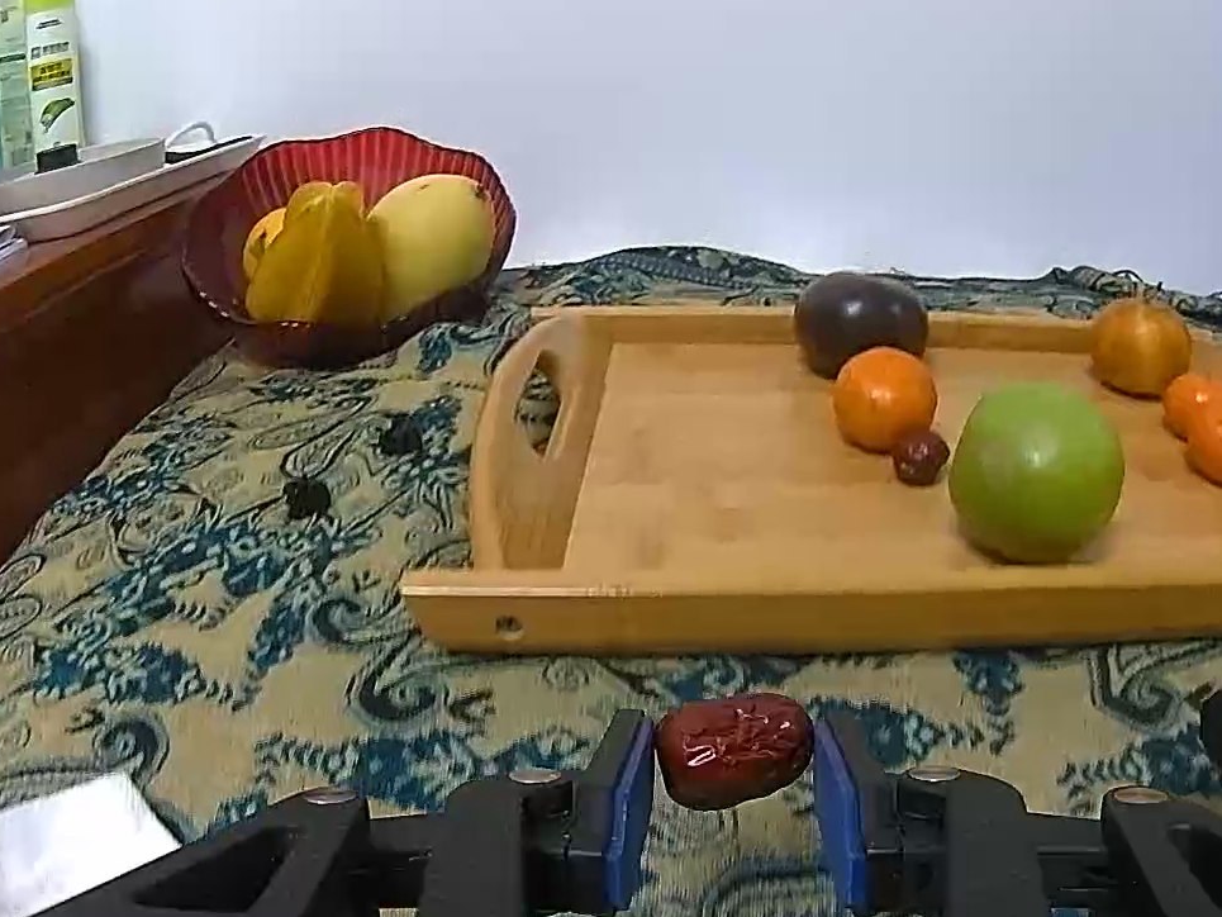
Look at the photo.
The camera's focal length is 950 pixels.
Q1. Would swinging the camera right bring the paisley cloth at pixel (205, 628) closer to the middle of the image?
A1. no

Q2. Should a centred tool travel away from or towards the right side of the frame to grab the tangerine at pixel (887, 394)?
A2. towards

